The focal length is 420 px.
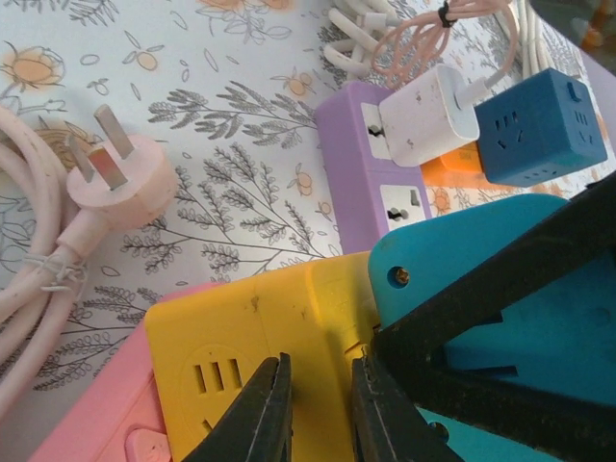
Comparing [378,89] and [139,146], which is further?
[378,89]

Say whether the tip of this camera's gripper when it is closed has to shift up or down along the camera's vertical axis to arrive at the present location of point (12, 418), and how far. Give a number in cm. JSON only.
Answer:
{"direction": "down", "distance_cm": 2.7}

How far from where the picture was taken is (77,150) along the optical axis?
159 millimetres

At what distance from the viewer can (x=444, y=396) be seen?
9.2 cm

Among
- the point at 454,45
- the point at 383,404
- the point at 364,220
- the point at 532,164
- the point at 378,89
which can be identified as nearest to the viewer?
the point at 383,404

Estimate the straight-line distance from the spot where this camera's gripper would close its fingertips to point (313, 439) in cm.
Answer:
1.5

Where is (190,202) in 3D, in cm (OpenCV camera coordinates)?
(-5.4, -1.3, 19.2)

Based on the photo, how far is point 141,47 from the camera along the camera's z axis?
198mm

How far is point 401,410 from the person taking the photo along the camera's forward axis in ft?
0.217

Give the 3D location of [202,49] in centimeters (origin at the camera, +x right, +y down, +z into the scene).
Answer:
(-5.5, -9.5, 21.8)

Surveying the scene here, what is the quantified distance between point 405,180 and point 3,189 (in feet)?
0.625

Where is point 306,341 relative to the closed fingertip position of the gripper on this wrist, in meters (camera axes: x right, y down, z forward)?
(-0.003, -0.009, 0.000)

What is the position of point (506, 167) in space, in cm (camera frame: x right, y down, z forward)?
(13.6, -4.3, 28.3)

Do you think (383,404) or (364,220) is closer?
(383,404)

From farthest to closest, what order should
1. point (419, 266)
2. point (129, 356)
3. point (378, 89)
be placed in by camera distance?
1. point (378, 89)
2. point (129, 356)
3. point (419, 266)

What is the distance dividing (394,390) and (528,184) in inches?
11.57

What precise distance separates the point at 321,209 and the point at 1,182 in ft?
0.487

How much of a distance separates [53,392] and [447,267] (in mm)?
138

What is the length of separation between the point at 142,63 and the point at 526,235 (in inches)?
7.29

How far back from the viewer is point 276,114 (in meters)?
0.237

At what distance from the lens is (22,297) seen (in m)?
0.134

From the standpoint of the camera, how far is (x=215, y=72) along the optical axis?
219 millimetres

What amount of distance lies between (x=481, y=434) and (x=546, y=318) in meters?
0.032

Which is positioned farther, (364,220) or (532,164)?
(532,164)

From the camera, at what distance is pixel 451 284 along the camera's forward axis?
0.091 meters

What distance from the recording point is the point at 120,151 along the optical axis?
0.493 ft

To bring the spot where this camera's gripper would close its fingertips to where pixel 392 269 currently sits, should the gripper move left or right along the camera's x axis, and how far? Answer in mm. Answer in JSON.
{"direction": "right", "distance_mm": 19}
